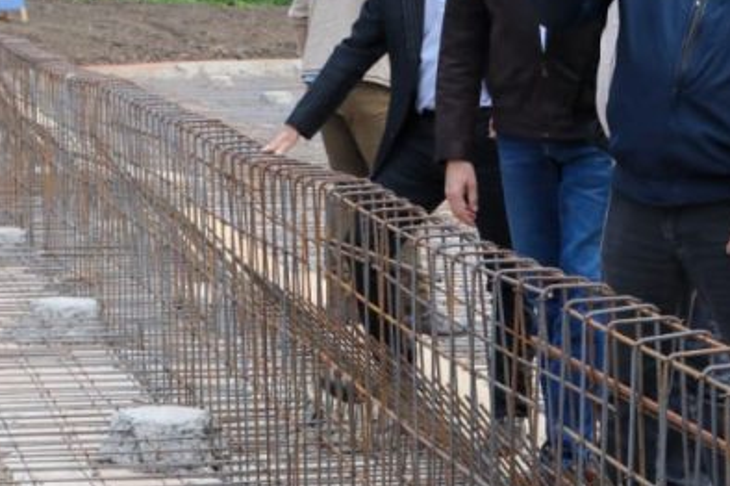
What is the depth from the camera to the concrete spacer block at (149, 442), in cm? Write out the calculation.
Edges: (99, 448), (211, 448)
True span across the view ≈ 29.7 cm
Span in the image = 211 - 99 = 112 px
Focal length ≈ 2030 px
Distance = focal length · true span / span in the image = 2030 · 29.7 / 112 = 538.3 cm
